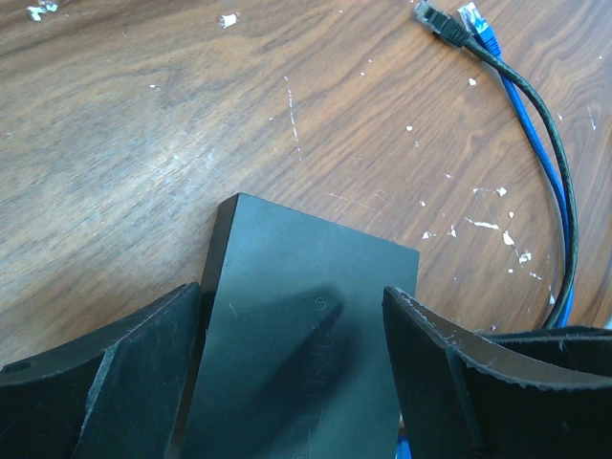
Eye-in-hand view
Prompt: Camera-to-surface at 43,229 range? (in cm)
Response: 13.3cm

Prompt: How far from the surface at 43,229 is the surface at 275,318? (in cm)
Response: 9.0cm

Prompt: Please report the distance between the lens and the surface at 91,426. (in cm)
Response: 7.3cm

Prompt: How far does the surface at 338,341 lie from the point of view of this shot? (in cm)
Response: 15.5cm

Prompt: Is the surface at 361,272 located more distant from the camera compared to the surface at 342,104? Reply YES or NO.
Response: NO

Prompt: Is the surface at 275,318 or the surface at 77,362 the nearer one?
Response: The surface at 77,362

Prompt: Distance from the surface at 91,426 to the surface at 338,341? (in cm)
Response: 9.9cm

